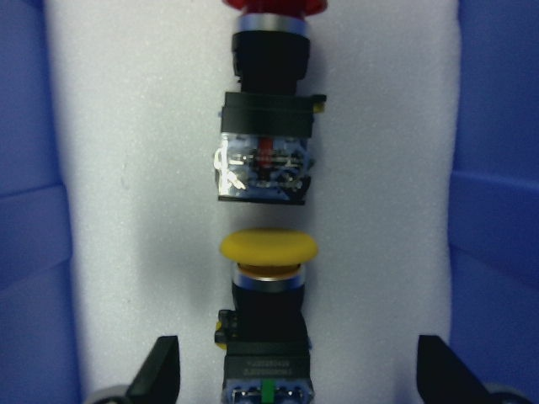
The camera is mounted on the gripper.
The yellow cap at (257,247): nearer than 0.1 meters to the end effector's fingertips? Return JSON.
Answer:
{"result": true}
